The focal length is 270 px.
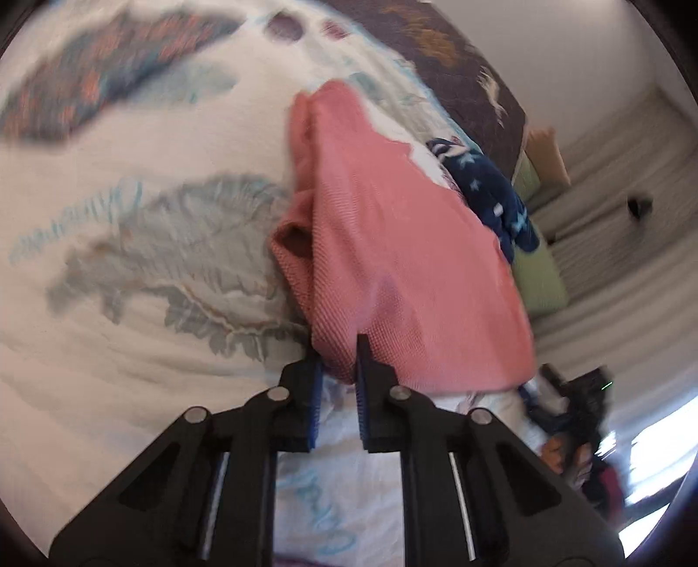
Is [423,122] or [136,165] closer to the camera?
[136,165]

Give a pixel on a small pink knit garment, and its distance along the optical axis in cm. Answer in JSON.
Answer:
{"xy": [393, 244], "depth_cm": 17.8}

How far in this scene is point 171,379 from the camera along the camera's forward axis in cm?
7.8

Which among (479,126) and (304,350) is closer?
(304,350)

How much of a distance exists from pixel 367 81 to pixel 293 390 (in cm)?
69.6

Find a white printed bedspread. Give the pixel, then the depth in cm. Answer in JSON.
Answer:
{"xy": [131, 371], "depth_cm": 7.1}

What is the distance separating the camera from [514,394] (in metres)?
0.272

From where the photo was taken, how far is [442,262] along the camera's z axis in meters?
0.220

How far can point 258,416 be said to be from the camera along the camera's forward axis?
6.7 centimetres

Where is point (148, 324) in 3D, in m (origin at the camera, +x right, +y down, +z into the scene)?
(-0.071, 0.018, 0.082)

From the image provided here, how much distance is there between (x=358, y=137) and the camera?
225 millimetres

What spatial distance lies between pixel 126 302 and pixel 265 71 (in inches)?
10.66

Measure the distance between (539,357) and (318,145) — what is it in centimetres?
148.3

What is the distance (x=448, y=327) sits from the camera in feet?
0.612

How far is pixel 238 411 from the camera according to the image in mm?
73

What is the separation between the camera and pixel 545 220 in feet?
3.986

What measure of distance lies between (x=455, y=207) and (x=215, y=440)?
0.346 metres

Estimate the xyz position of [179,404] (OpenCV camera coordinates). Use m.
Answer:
(-0.056, 0.046, 0.076)

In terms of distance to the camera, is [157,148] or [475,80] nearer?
[157,148]
